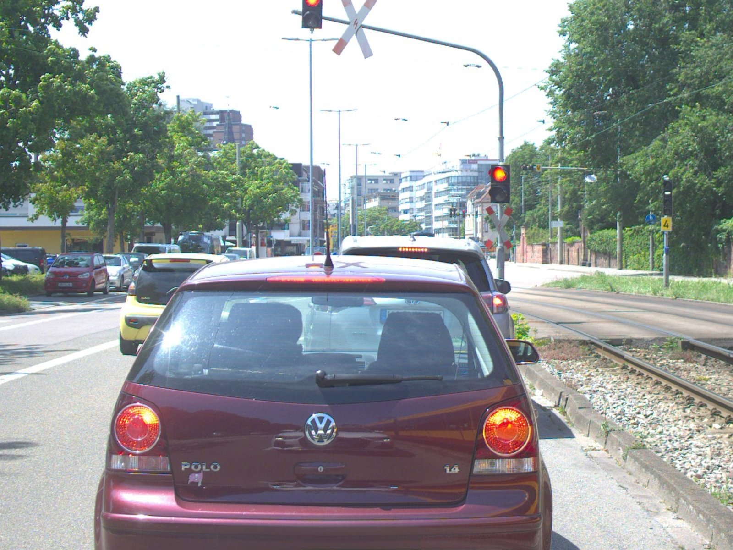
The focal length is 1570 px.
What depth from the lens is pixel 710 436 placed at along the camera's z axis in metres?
13.1

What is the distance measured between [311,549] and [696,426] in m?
9.17

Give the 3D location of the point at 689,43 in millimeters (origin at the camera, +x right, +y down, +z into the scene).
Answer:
(15037, -10689, 72714)

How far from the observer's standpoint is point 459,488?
17.1 ft

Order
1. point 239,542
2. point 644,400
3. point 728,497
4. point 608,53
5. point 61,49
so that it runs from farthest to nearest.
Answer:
point 608,53, point 61,49, point 644,400, point 728,497, point 239,542

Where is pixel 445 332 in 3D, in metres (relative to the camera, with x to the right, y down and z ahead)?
(0.33, 0.24, 6.50)

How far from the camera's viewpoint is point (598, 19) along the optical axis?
7111 cm

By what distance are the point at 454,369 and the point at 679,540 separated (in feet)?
11.4

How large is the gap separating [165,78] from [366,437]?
225ft

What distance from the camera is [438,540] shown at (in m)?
5.10

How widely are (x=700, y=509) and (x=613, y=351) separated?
14468mm

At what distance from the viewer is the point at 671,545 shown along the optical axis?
830 cm

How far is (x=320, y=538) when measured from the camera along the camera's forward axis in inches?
201

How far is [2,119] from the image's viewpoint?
170 feet

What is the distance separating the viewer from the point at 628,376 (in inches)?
758

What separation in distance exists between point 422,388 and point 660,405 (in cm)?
940

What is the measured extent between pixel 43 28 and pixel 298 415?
48.1 metres

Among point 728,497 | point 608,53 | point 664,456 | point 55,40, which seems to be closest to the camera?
point 728,497

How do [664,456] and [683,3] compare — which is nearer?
[664,456]

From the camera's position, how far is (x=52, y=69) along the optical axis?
51.2m

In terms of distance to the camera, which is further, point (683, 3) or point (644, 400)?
point (683, 3)

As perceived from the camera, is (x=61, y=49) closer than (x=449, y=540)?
No

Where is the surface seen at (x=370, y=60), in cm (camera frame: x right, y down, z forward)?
(8, -409, 3013)
